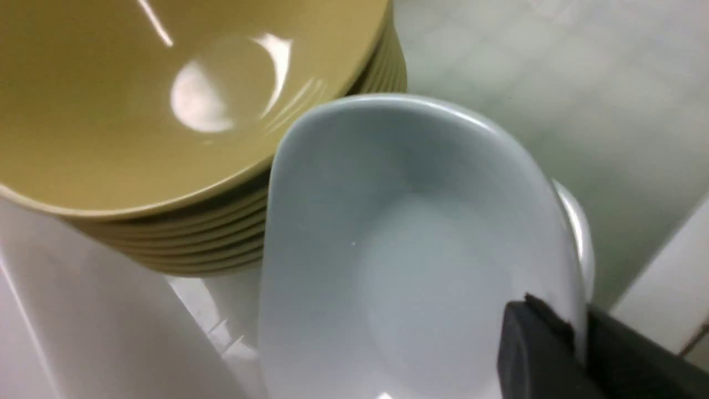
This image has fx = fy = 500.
Operator: Estimate depth: the spot at (414, 41). Answer in m.
Robot: about 0.457 m
Operator: Estimate depth: the spot at (580, 127). Answer in m.
Robot: about 0.361 m
Operator: Estimate depth: the spot at (188, 201). Answer in m.
Robot: about 0.208 m
Operator: Estimate depth: the spot at (223, 62). Answer in m.
Robot: about 0.342 m
Operator: Estimate depth: the spot at (132, 315). Answer in m.
Robot: about 0.410 m
Operator: Estimate depth: the spot at (113, 42). Answer in m.
Robot: about 0.329 m
